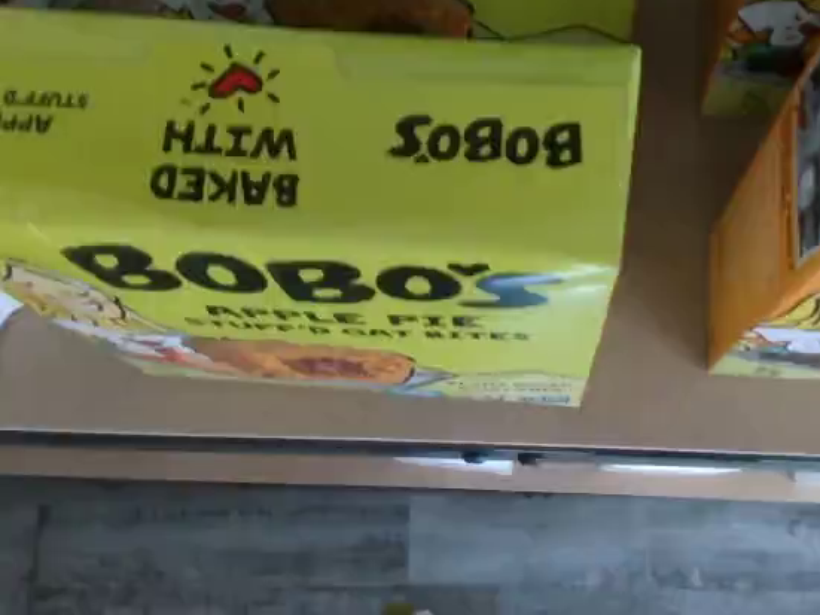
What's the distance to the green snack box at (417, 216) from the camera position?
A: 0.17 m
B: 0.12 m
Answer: A
